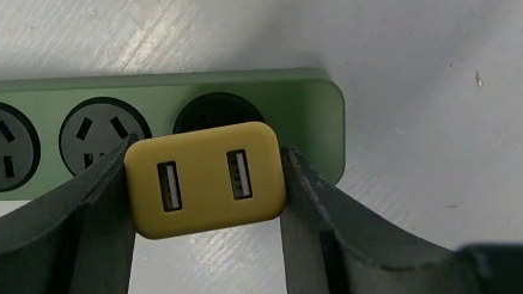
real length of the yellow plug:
39 millimeters
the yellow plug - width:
25 millimeters
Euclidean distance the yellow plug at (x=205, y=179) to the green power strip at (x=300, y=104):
69 millimeters
